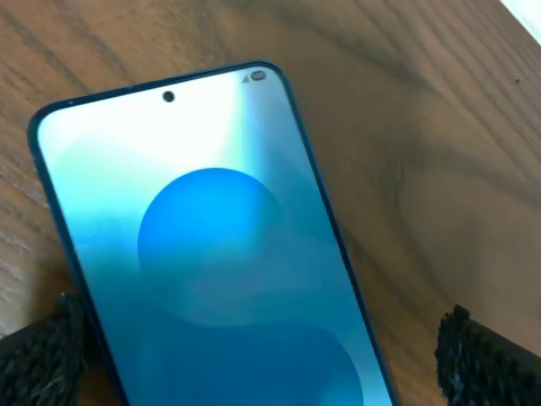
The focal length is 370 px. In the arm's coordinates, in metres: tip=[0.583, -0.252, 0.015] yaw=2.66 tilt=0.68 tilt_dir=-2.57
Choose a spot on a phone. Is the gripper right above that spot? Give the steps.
Phone: at (209, 248)
Going straight down, the gripper lands at: (252, 326)
Gap right in the picture: about -0.012 m
Gap up in the picture: about 0.022 m
Picture right, in the arm's axes = (cos(yaw), sin(yaw)) = (cos(2.66), sin(2.66)) = (-0.886, 0.463)
Picture up, in the arm's axes = (-sin(yaw), cos(yaw)) = (-0.463, -0.886)
Move = gap right * picture right + gap up * picture up = -0.012 * (-0.886, 0.463) + 0.022 * (-0.463, -0.886) = (0.000, -0.025) m
Goal = tip + move = (0.583, -0.252) + (0.000, -0.025) = (0.583, -0.277) m
Distance to move = sqrt(0.000^2 + (-0.025)^2) = 0.025 m
Lined up (within 0.02 m)? 0.025 >= 0.02, so no
